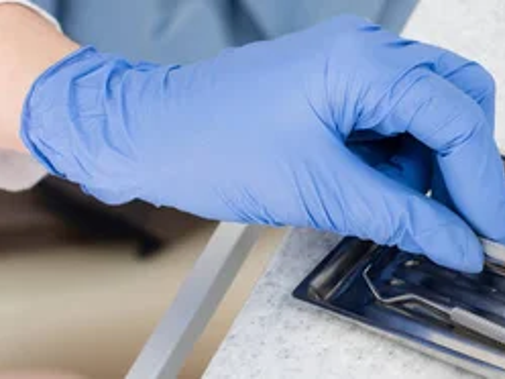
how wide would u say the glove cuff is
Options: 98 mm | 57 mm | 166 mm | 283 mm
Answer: 57 mm
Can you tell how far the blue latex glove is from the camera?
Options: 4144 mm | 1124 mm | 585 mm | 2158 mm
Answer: 585 mm
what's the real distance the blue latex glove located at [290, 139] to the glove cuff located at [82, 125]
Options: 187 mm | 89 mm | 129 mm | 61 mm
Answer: 89 mm
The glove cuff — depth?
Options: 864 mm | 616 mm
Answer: 616 mm
